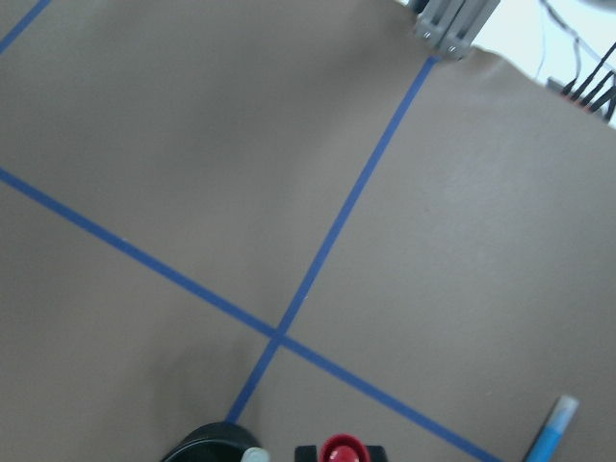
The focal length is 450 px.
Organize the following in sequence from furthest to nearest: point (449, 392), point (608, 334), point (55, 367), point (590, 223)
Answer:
1. point (590, 223)
2. point (608, 334)
3. point (449, 392)
4. point (55, 367)

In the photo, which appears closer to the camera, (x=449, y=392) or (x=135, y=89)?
(x=449, y=392)

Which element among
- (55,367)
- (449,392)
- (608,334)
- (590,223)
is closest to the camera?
(55,367)

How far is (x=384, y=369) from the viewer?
0.421 meters

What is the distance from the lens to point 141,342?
40.0cm

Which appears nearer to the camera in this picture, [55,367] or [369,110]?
[55,367]

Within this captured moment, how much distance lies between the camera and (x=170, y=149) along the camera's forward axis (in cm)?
45.4

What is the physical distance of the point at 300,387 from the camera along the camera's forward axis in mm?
407

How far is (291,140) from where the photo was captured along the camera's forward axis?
0.474m

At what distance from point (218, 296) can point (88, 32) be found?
320 mm

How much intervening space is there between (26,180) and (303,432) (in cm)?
35.2

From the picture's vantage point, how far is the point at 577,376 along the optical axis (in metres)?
0.443

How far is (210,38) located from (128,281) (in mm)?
278

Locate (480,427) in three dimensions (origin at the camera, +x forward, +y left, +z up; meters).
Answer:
(0.418, -0.162, -0.183)

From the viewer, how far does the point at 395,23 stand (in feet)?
1.723

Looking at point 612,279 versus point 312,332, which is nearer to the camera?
point 312,332

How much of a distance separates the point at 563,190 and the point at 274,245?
1.078ft

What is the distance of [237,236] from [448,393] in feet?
0.823

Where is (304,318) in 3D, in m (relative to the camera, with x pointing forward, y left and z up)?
(0.425, 0.003, -0.081)

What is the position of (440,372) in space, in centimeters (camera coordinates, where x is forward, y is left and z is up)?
(42.7, -12.6, -13.4)

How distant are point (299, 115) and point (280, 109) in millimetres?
22

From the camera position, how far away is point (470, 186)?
0.485 metres

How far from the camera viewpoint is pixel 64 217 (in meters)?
0.422
